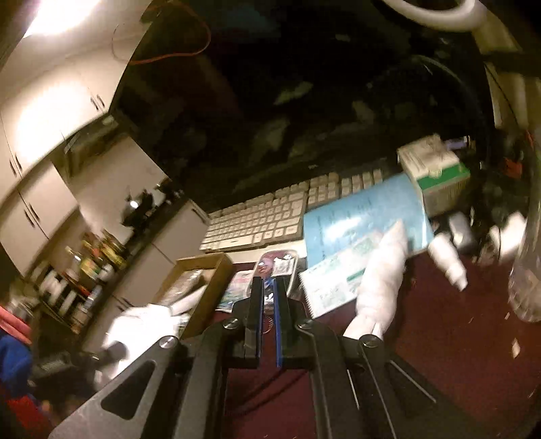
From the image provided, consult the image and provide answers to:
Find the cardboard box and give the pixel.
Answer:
(203,280)

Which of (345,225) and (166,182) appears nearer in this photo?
(345,225)

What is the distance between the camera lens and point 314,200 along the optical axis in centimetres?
35.1

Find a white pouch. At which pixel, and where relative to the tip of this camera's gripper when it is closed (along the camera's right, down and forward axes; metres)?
(381, 280), offset (0.102, 0.011, 0.034)

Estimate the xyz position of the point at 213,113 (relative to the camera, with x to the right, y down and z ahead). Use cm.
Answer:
(-9.9, -21.1, 33.8)

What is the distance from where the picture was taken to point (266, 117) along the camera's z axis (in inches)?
12.90

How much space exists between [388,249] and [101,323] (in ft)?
3.820

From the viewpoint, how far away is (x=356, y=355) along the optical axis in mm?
59

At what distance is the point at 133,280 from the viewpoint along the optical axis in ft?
3.003

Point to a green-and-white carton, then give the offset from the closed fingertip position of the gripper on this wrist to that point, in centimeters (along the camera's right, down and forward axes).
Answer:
(436, 172), offset (18.6, -9.7, 4.0)

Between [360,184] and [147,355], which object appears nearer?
[147,355]

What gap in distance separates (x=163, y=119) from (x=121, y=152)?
1.392 meters

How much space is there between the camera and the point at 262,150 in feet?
1.240

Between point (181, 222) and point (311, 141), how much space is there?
1.105 metres

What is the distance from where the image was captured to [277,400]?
16.3 cm

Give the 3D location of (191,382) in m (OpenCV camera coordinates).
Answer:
(-0.022, 0.046, 0.047)

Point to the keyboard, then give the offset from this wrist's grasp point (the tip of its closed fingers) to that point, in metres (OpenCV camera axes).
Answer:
(271,216), offset (0.006, -0.057, 0.264)

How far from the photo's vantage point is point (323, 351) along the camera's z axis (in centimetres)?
5.9

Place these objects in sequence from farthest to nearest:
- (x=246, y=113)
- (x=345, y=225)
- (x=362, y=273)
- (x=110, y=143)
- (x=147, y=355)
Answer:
(x=110, y=143) → (x=246, y=113) → (x=345, y=225) → (x=362, y=273) → (x=147, y=355)

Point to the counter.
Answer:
(439,320)

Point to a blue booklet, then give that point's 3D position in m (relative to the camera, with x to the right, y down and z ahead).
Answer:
(359, 216), at (0.125, -0.015, 0.266)

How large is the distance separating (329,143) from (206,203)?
0.330 m

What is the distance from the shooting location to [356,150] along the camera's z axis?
328 millimetres
